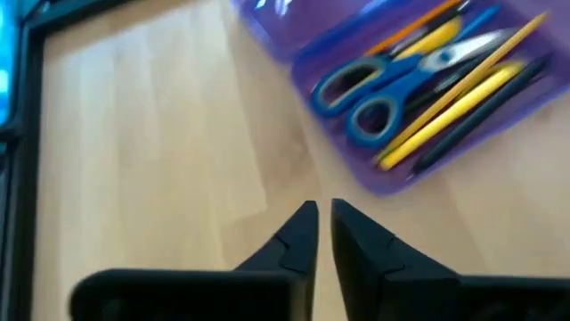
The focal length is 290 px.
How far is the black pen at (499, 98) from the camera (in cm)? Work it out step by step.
True size ≈ 15.0 cm
Edge pixels: (413, 172), (550, 55)
Size in the image = √((550 - 413)² + (172 - 55)²) = 180 px
Distance from the camera = focal length · true size / size in the image = 290 · 15.0 / 180 = 24.2 cm
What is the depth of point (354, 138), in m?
0.227
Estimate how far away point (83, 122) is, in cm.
32.0
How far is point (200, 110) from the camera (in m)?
0.293
